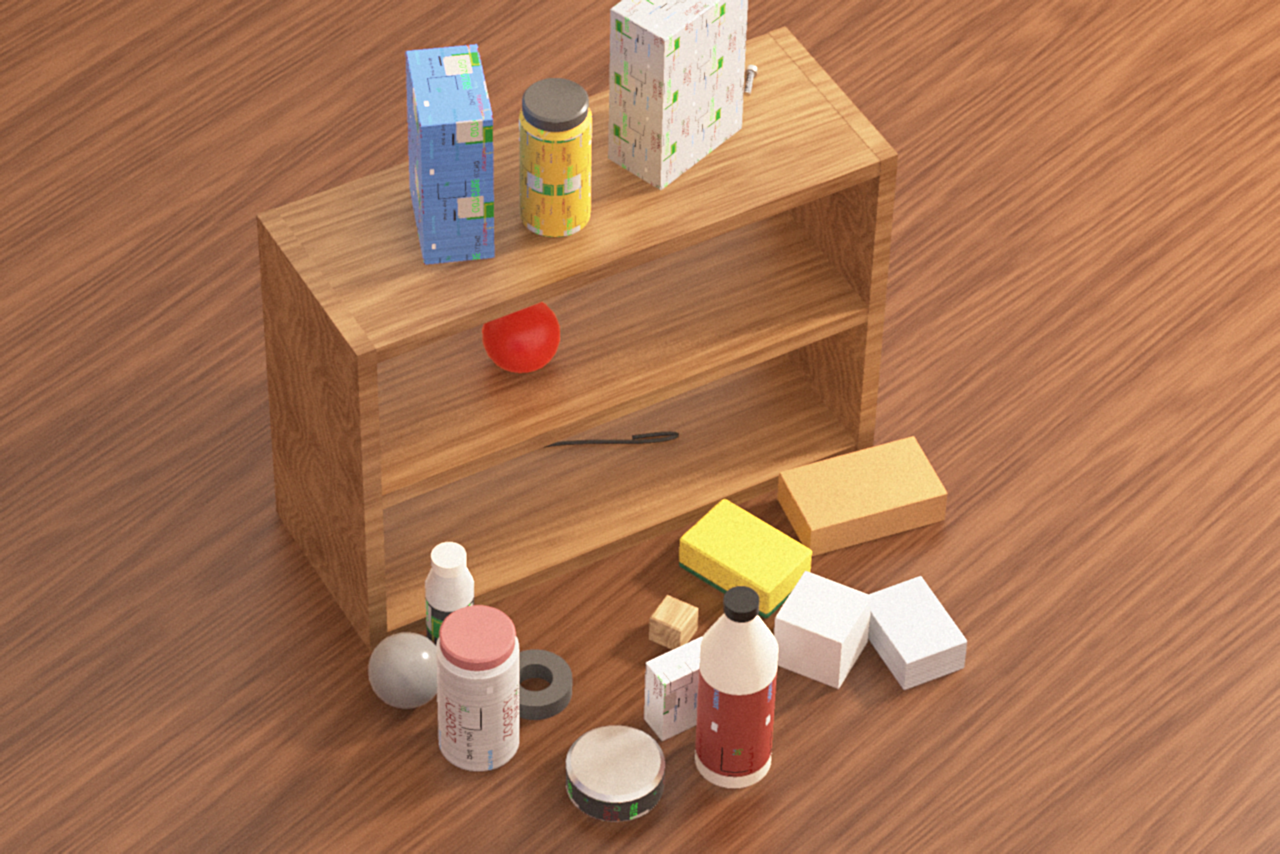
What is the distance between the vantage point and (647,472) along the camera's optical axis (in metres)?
3.78

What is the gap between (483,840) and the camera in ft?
11.49

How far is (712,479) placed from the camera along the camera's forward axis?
12.393 ft

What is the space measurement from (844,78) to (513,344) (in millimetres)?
753

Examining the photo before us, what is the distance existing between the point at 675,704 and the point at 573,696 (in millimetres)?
108

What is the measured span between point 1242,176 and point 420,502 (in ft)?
3.06

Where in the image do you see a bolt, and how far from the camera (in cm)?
(750,75), 361.8 cm

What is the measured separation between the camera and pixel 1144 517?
12.395ft

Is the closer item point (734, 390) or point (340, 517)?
point (340, 517)

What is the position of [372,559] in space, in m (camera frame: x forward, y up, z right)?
(3.563, -0.115, -0.232)

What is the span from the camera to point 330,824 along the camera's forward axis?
351.2 centimetres

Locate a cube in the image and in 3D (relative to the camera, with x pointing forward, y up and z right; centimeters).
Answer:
(673,623), at (363.5, -17.4, 3.0)

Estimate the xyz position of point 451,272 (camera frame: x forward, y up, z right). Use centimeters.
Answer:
(345.0, 13.0, -15.9)

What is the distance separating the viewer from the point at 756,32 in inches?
167.04

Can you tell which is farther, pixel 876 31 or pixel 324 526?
pixel 876 31

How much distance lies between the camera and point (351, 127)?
162.59 inches

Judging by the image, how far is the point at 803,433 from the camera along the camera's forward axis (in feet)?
12.53

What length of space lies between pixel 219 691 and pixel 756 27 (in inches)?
40.59

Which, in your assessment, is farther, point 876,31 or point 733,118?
point 876,31
